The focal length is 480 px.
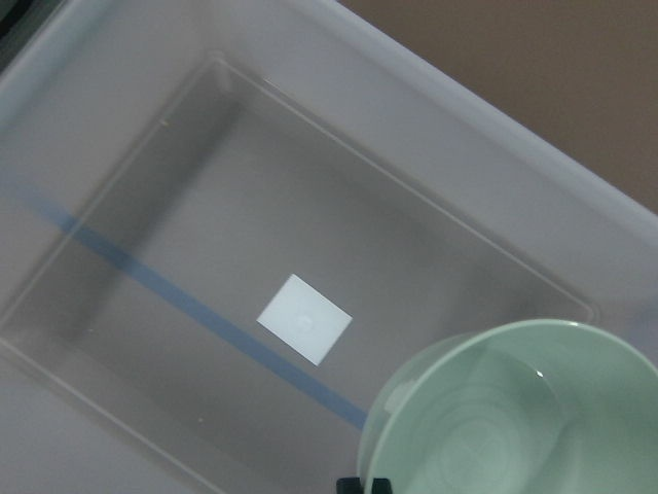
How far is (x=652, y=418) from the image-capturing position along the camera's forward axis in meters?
0.179

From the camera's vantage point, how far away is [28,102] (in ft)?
0.711

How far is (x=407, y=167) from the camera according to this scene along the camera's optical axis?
288 mm

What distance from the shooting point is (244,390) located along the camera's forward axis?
0.276 m

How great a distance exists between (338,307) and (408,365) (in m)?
0.093

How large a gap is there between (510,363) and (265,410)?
14.0 cm

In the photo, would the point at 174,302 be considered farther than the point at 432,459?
Yes

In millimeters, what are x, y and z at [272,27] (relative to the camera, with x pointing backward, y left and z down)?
(-234, 28, -109)

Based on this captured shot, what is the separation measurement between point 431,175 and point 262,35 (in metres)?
0.121

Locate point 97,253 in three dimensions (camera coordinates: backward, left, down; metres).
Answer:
(-0.278, 0.135, 0.002)

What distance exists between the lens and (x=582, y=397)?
0.200 metres

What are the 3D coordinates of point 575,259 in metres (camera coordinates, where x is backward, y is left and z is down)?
(-0.268, -0.138, 0.006)

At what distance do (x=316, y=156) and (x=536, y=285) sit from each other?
0.156 m

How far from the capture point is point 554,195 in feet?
0.721

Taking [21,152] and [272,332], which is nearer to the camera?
[21,152]

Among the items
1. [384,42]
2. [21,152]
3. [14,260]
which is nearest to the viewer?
[384,42]

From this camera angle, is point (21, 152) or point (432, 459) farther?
point (21, 152)

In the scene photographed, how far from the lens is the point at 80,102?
24.5 cm

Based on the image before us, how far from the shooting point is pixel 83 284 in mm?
276

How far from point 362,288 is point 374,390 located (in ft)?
0.196

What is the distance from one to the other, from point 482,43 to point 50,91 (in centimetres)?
25.2

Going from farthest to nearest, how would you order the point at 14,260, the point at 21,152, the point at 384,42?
1. the point at 14,260
2. the point at 21,152
3. the point at 384,42

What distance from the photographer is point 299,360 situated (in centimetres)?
28.0
